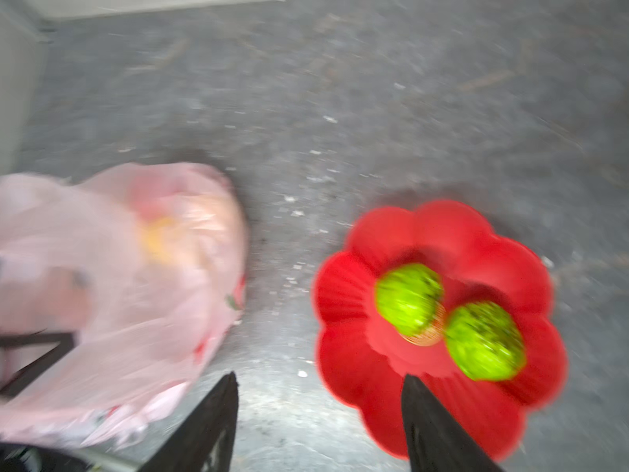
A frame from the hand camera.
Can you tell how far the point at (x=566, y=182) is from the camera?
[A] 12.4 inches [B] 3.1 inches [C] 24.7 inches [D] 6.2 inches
[A] 12.4 inches
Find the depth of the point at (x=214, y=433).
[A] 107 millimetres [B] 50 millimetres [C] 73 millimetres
[C] 73 millimetres
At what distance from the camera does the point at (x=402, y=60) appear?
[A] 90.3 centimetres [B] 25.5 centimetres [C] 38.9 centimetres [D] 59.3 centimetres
[C] 38.9 centimetres
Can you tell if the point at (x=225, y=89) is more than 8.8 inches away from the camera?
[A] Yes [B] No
[A] Yes
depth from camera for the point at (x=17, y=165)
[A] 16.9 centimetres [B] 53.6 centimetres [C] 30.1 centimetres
[B] 53.6 centimetres
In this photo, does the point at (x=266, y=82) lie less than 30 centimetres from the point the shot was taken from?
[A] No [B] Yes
[A] No
